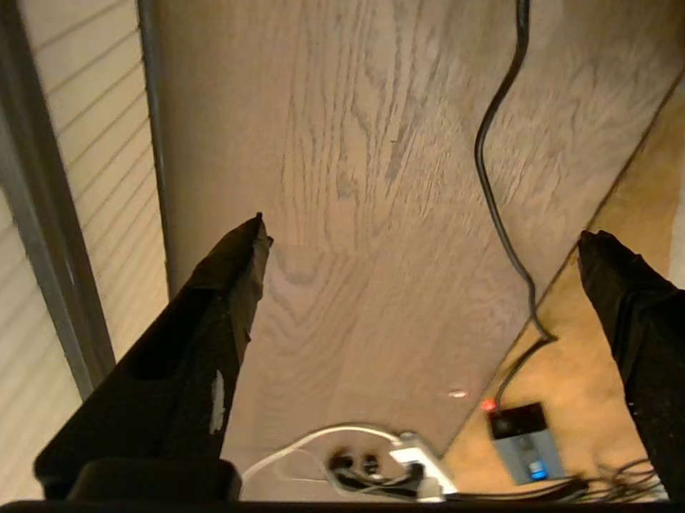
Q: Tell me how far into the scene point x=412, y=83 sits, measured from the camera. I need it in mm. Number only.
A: 434
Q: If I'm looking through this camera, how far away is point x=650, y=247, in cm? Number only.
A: 54
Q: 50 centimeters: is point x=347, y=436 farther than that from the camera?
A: Yes.
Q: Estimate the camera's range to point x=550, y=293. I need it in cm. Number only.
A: 60
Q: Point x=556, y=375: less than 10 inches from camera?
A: No.
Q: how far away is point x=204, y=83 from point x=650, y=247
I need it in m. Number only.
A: 0.54
